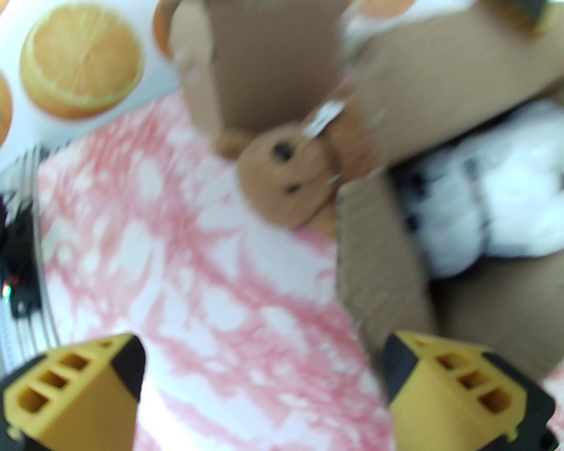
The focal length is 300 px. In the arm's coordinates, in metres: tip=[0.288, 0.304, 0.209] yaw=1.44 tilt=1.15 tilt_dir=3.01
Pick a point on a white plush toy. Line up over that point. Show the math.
White plush toy: pixel (506, 194)
Where the gripper would land: (271, 390)
Gap right in the image ≈ 0.167 m
Gap up in the image ≈ 0.082 m
Image right, in the arm's axes = (cos(yaw), sin(yaw)) = (cos(1.44), sin(1.44)) = (0.130, 0.991)
Image up, in the arm's axes = (-sin(yaw), cos(yaw)) = (-0.991, 0.130)
Move = gap right × image right + gap up × image up = 0.167 × (0.130, 0.991) + 0.082 × (-0.991, 0.130) = (-0.060, 0.176) m
Target = tip + move = (0.288, 0.304) + (-0.060, 0.176) = (0.228, 0.480) m
Length of the move = √((-0.060)² + 0.176²) = 0.186 m
Lined up before the move (within 0.02 m)? 0.186 ≥ 0.02, so no
